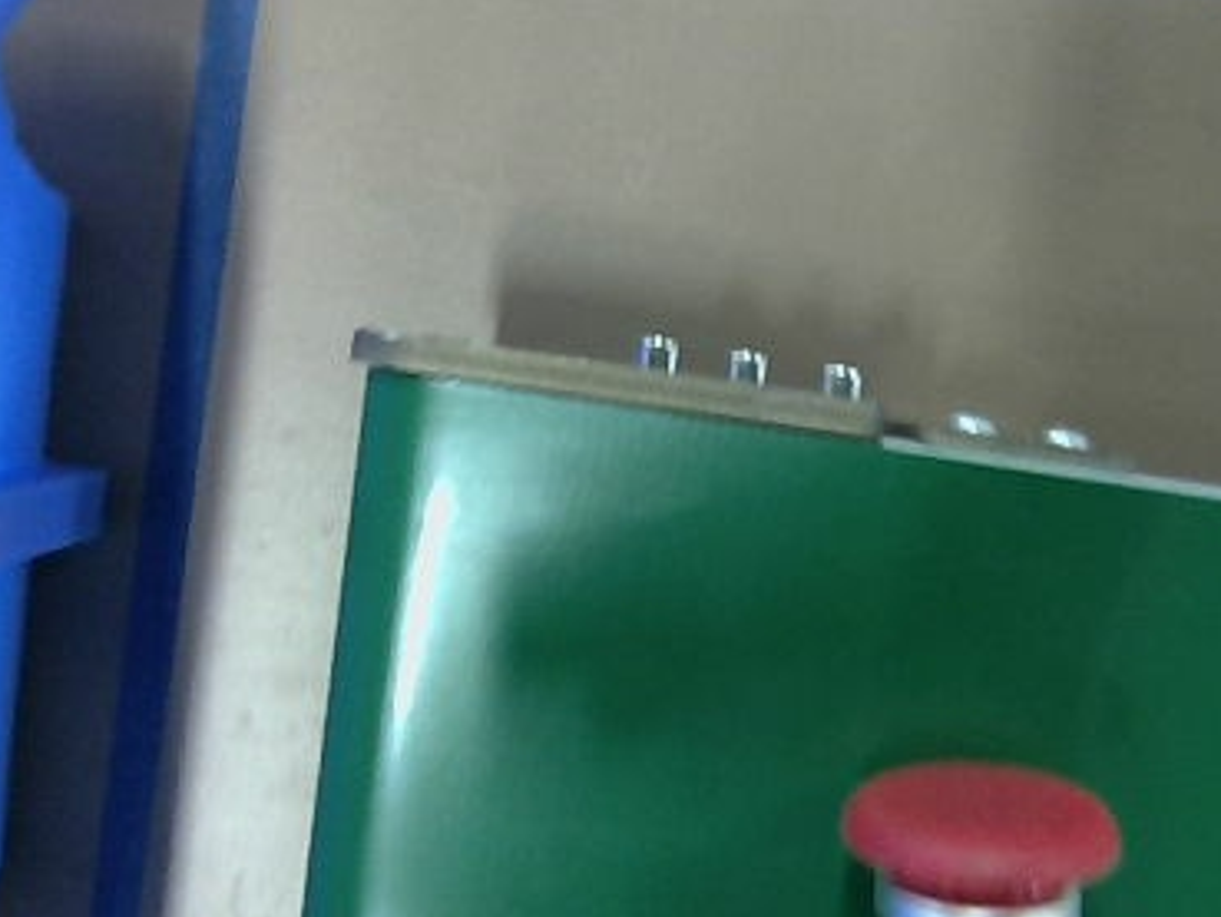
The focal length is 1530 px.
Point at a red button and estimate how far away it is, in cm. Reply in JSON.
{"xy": [961, 829], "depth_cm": 23.3}
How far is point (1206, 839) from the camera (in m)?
0.240
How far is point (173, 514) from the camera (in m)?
0.306
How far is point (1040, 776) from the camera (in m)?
0.238
